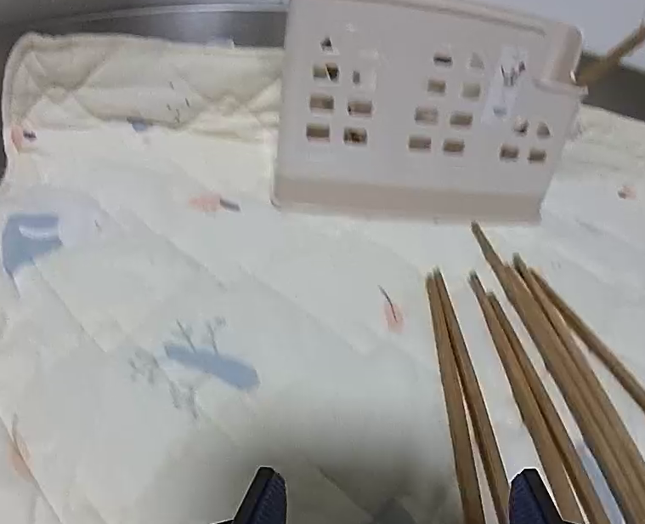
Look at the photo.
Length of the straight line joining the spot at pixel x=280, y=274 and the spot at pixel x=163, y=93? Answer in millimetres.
Straight line: 178 mm.
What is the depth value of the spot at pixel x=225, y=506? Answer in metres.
0.171 m from the camera.
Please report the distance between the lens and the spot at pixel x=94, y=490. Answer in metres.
Roughly 0.169 m from the viewpoint.
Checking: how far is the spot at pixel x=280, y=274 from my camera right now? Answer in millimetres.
Close to 280 mm.
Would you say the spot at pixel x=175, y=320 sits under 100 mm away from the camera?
No.
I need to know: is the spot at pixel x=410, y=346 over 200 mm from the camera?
Yes.
